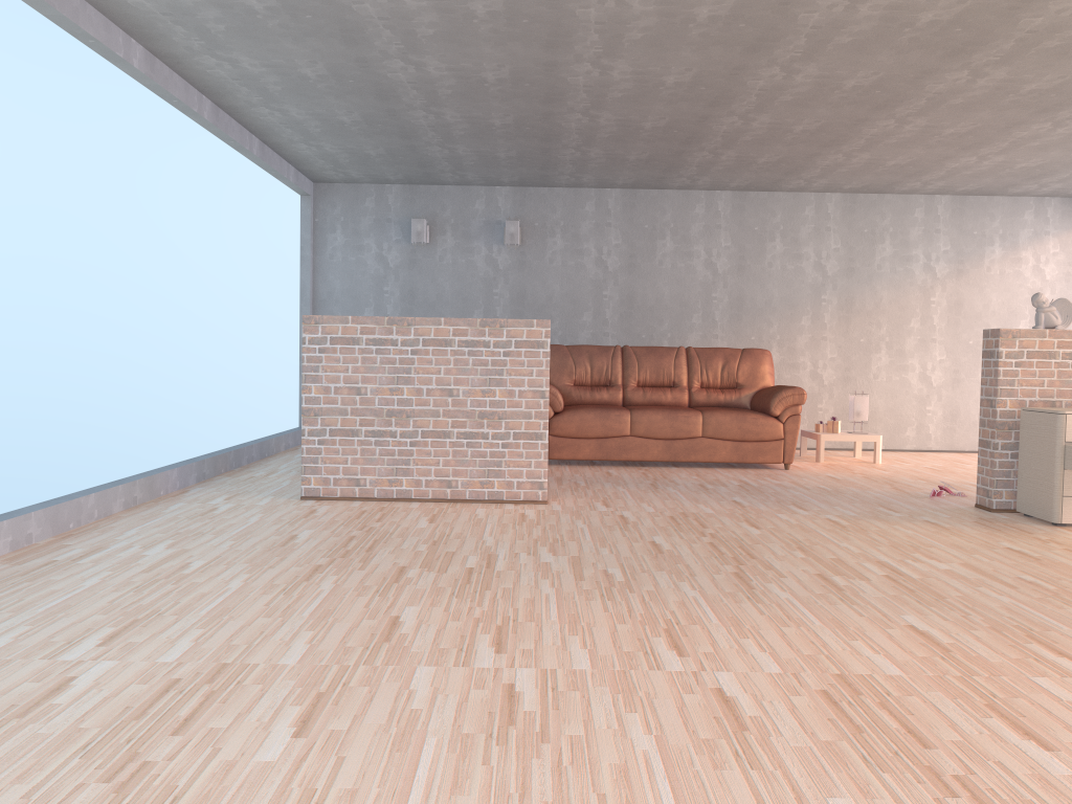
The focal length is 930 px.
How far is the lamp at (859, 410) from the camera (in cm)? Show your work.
Edge pixels: (859, 392), (858, 432)
Physical size ≈ 34.1 cm
Size in the image = √((859 - 858)² + (432 - 392)²) = 40 px
Depth = focal length · physical size / size in the image = 930 · 34.1 / 40 = 792.8 cm
